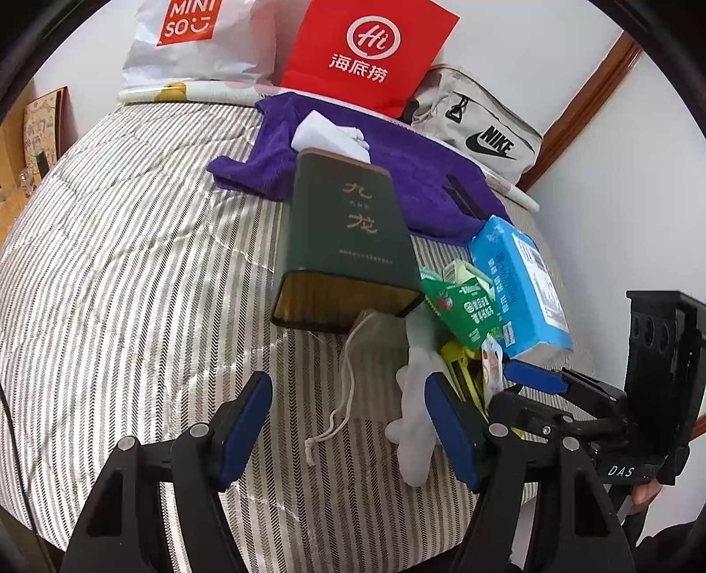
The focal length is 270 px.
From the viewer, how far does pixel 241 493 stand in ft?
0.371

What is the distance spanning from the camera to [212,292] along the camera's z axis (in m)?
0.162

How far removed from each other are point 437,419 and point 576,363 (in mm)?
412

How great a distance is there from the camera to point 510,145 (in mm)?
425

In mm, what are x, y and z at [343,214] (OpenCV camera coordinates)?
(-3, -52, 149)

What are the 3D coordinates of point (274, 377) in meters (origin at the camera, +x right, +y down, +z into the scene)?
(-0.044, 0.042, 0.154)

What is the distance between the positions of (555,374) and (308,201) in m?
0.223

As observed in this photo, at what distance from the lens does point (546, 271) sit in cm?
25.7

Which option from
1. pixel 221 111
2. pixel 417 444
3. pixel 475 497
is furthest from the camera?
pixel 221 111

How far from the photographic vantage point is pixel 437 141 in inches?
15.22

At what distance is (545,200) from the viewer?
23.89 inches

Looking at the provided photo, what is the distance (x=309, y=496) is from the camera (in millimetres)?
126

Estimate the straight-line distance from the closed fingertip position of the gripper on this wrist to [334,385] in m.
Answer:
0.040

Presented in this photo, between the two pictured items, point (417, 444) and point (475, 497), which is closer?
point (417, 444)

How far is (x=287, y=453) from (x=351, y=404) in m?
0.051

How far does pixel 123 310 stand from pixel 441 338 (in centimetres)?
20.8

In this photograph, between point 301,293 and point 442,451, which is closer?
point 301,293

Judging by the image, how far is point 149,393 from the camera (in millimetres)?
117

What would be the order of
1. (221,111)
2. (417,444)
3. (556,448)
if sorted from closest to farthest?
(556,448), (417,444), (221,111)

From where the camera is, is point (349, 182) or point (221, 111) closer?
point (349, 182)

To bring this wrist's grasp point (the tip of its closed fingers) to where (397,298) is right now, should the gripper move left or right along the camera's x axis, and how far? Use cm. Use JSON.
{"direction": "right", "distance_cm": 2.7}

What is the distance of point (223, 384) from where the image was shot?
13.9 centimetres

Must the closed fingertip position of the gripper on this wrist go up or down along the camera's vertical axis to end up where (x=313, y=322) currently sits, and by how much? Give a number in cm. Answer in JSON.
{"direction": "up", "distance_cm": 2.4}

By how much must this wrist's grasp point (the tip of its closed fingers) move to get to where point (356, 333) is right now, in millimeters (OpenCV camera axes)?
(5, -18, 36)

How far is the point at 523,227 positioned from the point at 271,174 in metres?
0.512

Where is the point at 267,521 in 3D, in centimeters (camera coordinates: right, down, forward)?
(-4.5, 11.8, 11.0)

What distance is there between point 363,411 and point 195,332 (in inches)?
4.57
